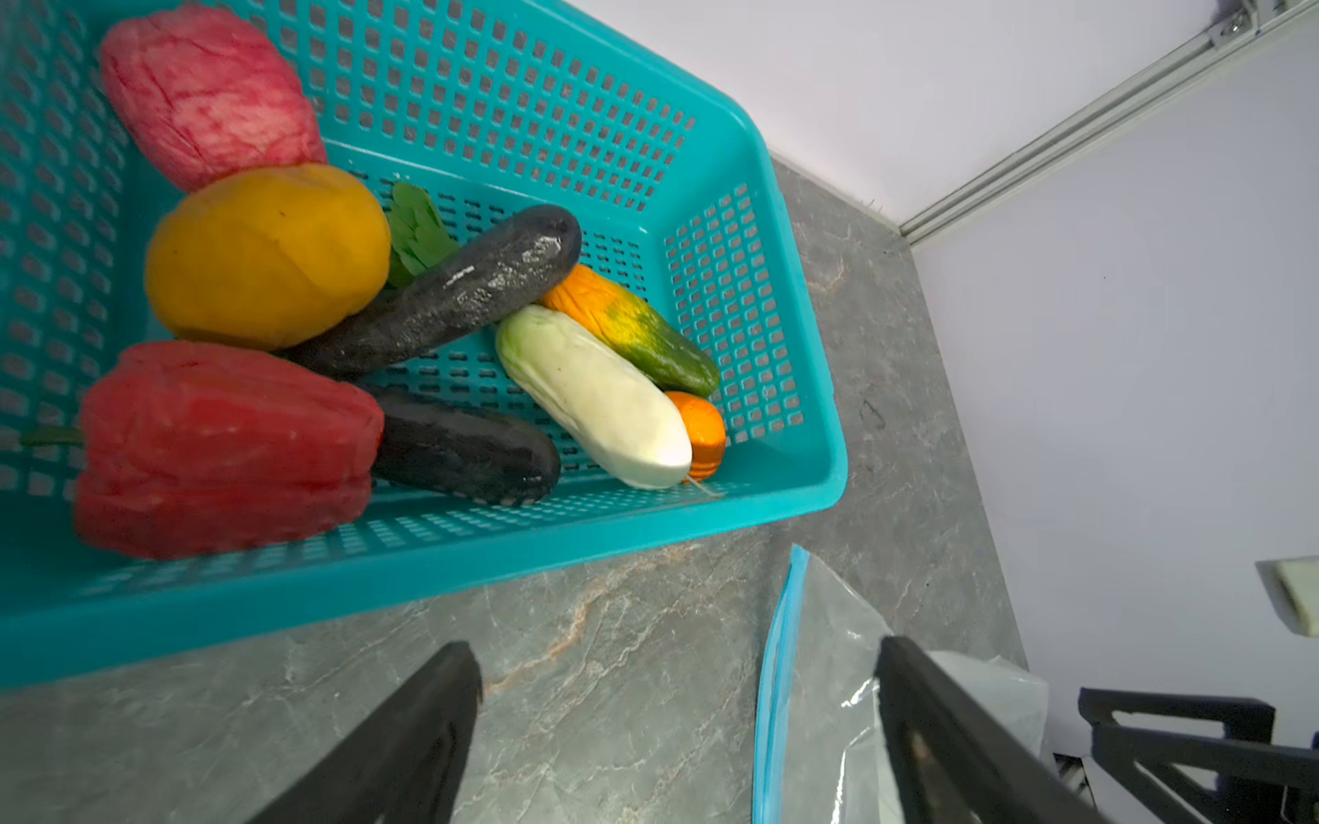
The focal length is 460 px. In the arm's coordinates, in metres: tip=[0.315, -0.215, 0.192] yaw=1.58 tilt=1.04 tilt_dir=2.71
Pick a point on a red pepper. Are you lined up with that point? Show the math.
Red pepper: at (231, 444)
Spot straight below the gripper: (448, 651)
Gap right in the image ≈ -0.090 m
Gap up in the image ≈ 0.055 m
Image right, in the arm's axes = (cos(yaw), sin(yaw)) = (cos(1.58), sin(1.58)) = (-0.009, 1.000)
Image up, in the arm's axes = (-sin(yaw), cos(yaw)) = (-1.000, -0.009)
Move = gap right * image right + gap up * image up = -0.090 * (-0.009, 1.000) + 0.055 * (-1.000, -0.009) = (-0.054, -0.090) m
Target = tip + move = (0.315, -0.215) + (-0.054, -0.090) = (0.261, -0.305) m
Length of the move = sqrt((-0.054)^2 + (-0.090)^2) = 0.105 m
Lined up (within 0.02 m)? 0.105 >= 0.02, so no
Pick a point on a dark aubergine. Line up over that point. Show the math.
Dark aubergine: at (497, 276)
Spot straight below the gripper: (448, 651)
Gap right in the image ≈ -0.022 m, after correcting for the viewing angle (in raw pixels, the point is right of the landing spot)
Gap up in the image ≈ 0.159 m
Image right, in the arm's axes = (cos(yaw), sin(yaw)) = (cos(1.58), sin(1.58)) = (-0.009, 1.000)
Image up, in the arm's axes = (-sin(yaw), cos(yaw)) = (-1.000, -0.009)
Move = gap right * image right + gap up * image up = -0.022 * (-0.009, 1.000) + 0.159 * (-1.000, -0.009) = (-0.159, -0.023) m
Target = tip + move = (0.315, -0.215) + (-0.159, -0.023) = (0.156, -0.238) m
Length of the move = sqrt((-0.159)^2 + (-0.023)^2) = 0.161 m
Lined up to begin with (within 0.02 m)? 0.161 >= 0.02, so no
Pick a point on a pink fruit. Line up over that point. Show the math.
Pink fruit: at (203, 90)
Spot straight below the gripper: (448, 651)
Gap right in the image ≈ -0.135 m
Gap up in the image ≈ 0.179 m
Image right, in the arm's axes = (cos(yaw), sin(yaw)) = (cos(1.58), sin(1.58)) = (-0.009, 1.000)
Image up, in the arm's axes = (-sin(yaw), cos(yaw)) = (-1.000, -0.009)
Move = gap right * image right + gap up * image up = -0.135 * (-0.009, 1.000) + 0.179 * (-1.000, -0.009) = (-0.178, -0.137) m
Target = tip + move = (0.315, -0.215) + (-0.178, -0.137) = (0.137, -0.352) m
Length of the move = sqrt((-0.178)^2 + (-0.137)^2) = 0.225 m
Lined up to begin with (within 0.02 m)? 0.225 >= 0.02, so no
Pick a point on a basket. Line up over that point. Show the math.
Basket: at (497, 101)
Spot straight below the gripper: (448, 651)
Gap right in the image ≈ -0.039 m, after correcting for the viewing angle (in raw pixels, the point is right of the landing spot)
Gap up in the image ≈ 0.264 m
Image right, in the arm's axes = (cos(yaw), sin(yaw)) = (cos(1.58), sin(1.58)) = (-0.009, 1.000)
Image up, in the arm's axes = (-sin(yaw), cos(yaw)) = (-1.000, -0.009)
Move = gap right * image right + gap up * image up = -0.039 * (-0.009, 1.000) + 0.264 * (-1.000, -0.009) = (-0.264, -0.041) m
Target = tip + move = (0.315, -0.215) + (-0.264, -0.041) = (0.051, -0.256) m
Length of the move = sqrt((-0.264)^2 + (-0.041)^2) = 0.267 m
Lined up to begin with (within 0.02 m)? 0.267 >= 0.02, so no
